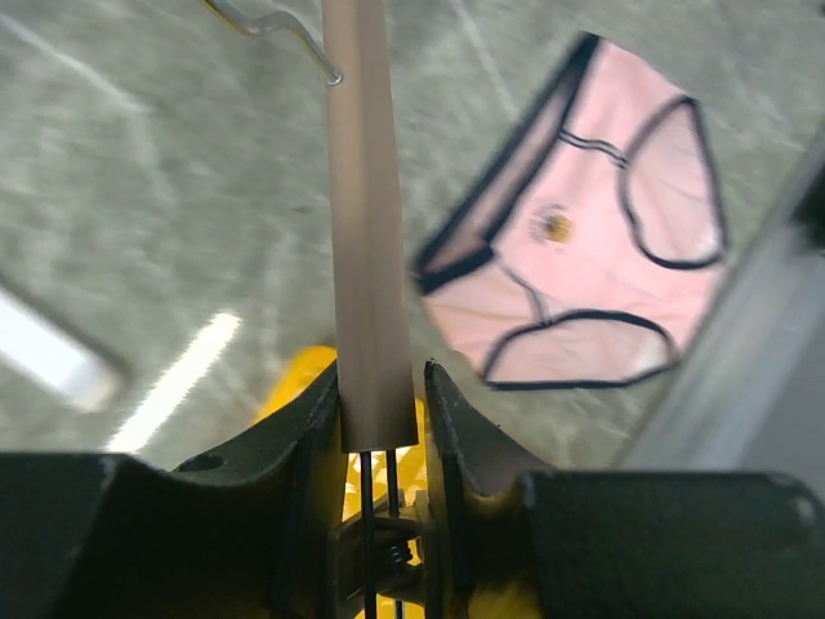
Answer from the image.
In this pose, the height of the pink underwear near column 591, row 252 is 36 millimetres.
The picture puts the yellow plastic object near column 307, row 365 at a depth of 290 millimetres.
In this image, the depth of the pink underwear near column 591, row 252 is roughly 404 millimetres.
